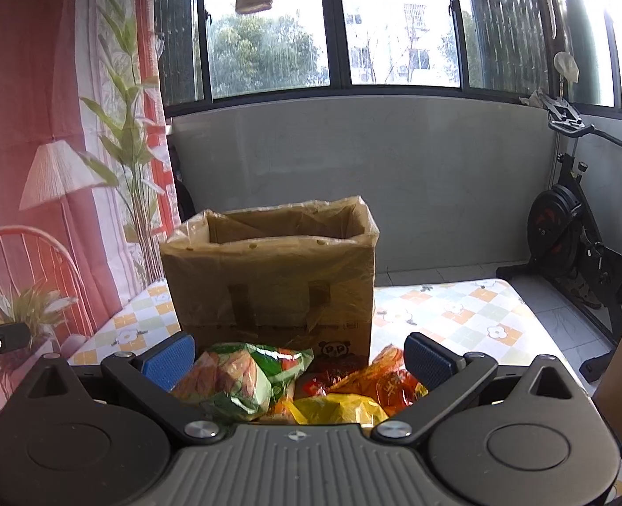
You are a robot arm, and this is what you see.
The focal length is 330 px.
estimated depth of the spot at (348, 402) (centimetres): 34.1
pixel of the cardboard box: (274, 280)
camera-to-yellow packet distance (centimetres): 33.3
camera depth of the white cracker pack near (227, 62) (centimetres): can't see any white cracker pack
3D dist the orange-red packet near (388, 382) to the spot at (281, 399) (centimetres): 14.3
